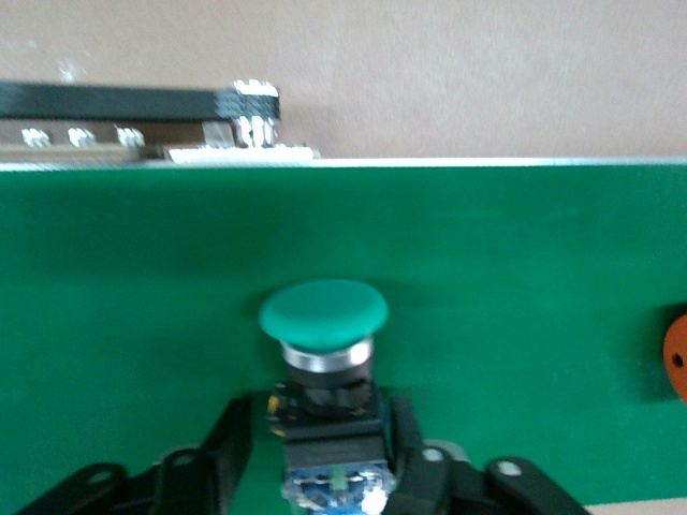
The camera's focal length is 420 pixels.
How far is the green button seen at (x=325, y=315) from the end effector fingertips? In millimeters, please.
58 millimeters in a straight line.
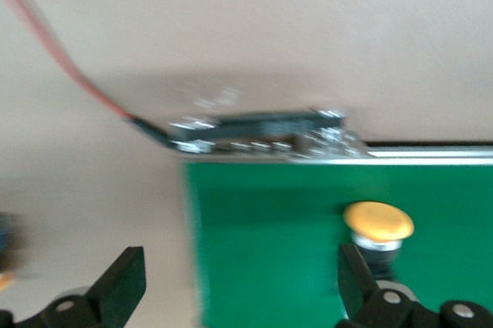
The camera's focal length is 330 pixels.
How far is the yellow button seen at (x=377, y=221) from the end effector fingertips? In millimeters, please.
105 millimeters in a straight line.
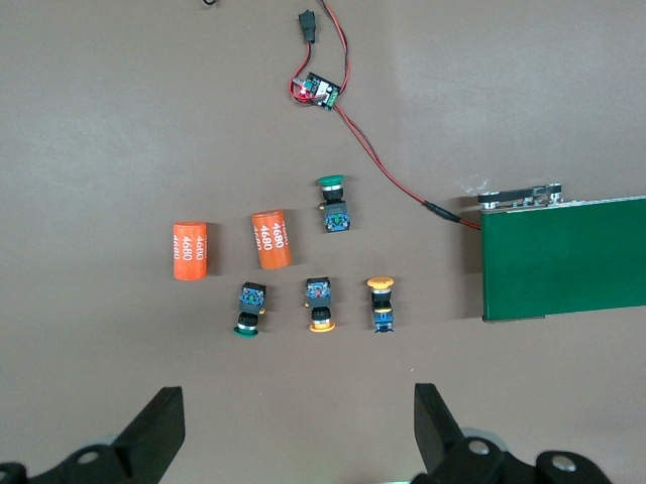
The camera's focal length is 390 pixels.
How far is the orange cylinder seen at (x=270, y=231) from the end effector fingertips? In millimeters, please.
399 millimeters in a straight line.
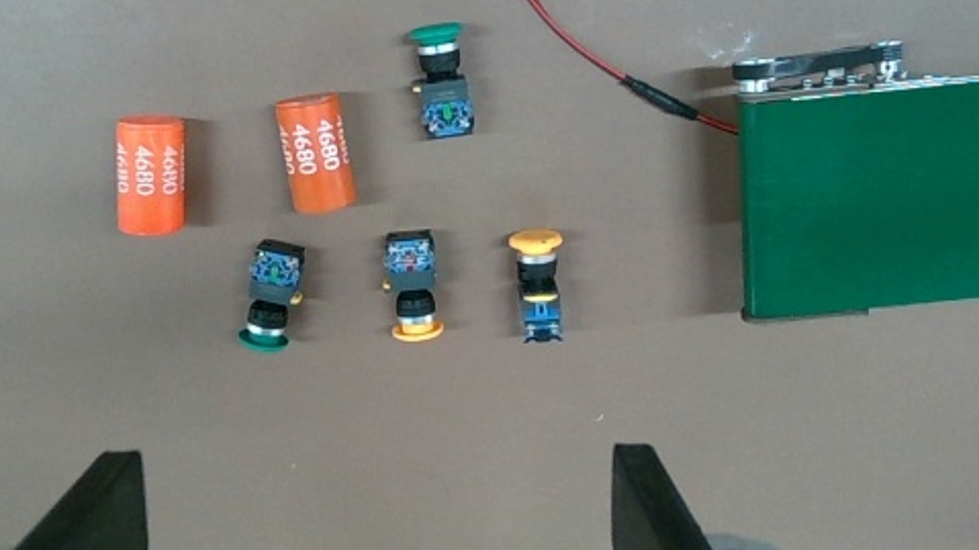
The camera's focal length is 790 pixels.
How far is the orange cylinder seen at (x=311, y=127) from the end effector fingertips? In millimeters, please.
400 millimeters in a straight line.
